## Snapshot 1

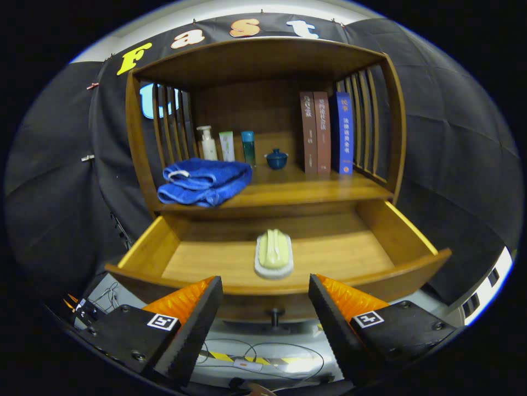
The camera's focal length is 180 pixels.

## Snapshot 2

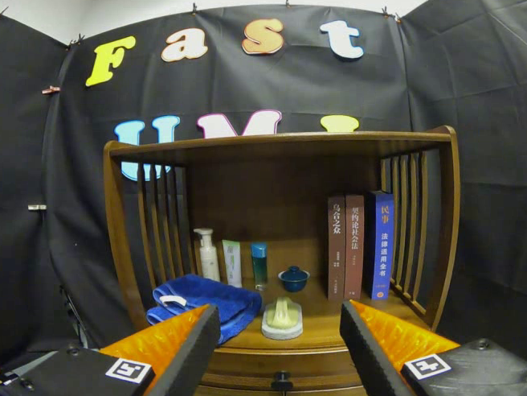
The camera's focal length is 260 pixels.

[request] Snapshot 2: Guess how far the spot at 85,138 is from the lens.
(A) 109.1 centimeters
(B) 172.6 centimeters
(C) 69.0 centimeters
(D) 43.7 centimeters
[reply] (A) 109.1 centimeters
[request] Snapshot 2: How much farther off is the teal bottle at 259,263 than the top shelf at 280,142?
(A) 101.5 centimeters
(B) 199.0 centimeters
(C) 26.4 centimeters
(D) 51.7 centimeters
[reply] (C) 26.4 centimeters
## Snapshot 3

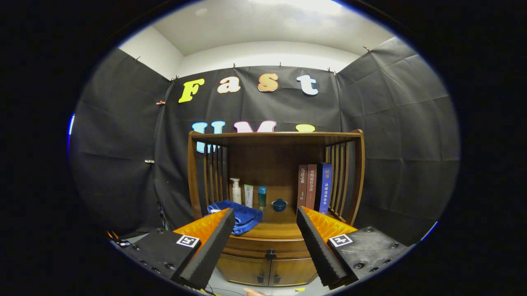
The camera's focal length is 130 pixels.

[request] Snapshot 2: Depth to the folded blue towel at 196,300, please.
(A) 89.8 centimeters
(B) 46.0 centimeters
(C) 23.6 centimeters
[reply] (B) 46.0 centimeters
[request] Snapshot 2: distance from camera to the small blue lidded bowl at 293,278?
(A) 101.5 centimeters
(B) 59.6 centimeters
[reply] (B) 59.6 centimeters
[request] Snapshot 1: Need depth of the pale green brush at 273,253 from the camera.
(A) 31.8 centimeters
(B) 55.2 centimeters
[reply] (A) 31.8 centimeters
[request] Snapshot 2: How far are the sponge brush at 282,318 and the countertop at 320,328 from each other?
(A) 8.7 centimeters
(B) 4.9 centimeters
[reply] (A) 8.7 centimeters
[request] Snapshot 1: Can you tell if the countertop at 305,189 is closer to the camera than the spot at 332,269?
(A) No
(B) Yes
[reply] (A) No
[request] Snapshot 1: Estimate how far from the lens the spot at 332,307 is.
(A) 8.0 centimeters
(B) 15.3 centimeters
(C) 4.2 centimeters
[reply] (A) 8.0 centimeters
